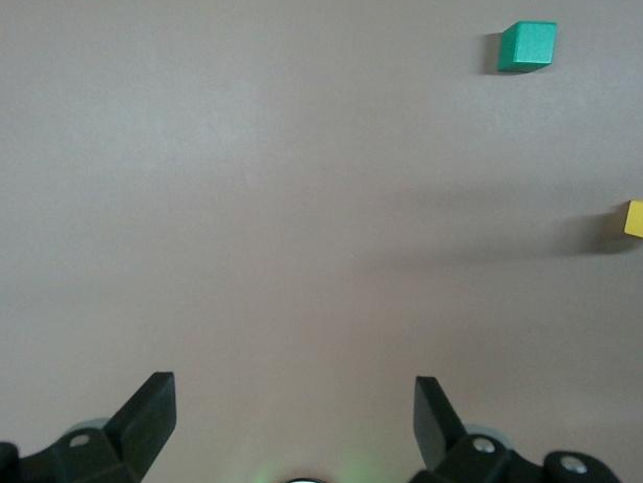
- Tell me the distance between the point at 74,292 and the point at 522,326. Give it in centimetres. Round it. Write numbers in words.
- Seventy-one centimetres
- What's the range from the camera to the point at 241,265? Give it in centimetres. Round it. Write numbers in words.
- Sixty-two centimetres
- farther from camera: the point at 76,111 or the point at 611,450?
- The point at 611,450
- Can you estimate how far the point at 611,450 is from the point at 531,159? Give it in centimetres. Round it. Write numbers in words.
- Fifty-two centimetres
- Distance from the point at 76,111 to the point at 571,334? Give it in centimetres. Round it. Write numbers in words.
- Eighty-two centimetres
